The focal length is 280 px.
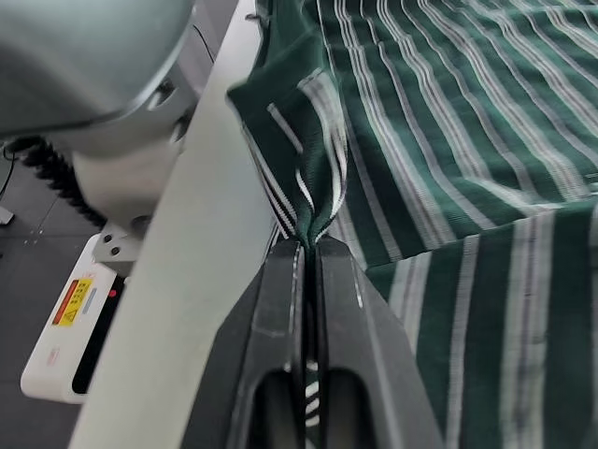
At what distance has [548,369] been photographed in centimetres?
10.4

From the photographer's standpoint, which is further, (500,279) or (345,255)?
(500,279)

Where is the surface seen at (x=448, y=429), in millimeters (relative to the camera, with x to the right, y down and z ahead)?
(51, 69, 100)

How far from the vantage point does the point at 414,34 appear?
0.237m

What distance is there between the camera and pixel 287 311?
2.41 inches

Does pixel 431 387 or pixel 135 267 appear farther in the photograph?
pixel 135 267

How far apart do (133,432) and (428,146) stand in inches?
8.20

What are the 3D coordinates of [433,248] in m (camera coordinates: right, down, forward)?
(0.061, 0.006, 0.133)

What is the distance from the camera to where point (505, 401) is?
103 mm

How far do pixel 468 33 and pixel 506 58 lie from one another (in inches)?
1.43

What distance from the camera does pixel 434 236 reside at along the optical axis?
0.136 metres

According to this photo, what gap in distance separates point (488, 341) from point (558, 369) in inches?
0.98

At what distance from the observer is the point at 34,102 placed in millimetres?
132

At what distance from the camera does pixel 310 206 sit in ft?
0.315

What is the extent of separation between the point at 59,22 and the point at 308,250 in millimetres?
147

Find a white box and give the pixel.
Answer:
[70, 327]

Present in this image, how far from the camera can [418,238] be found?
0.138m

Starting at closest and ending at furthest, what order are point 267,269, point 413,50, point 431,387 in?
point 267,269, point 431,387, point 413,50
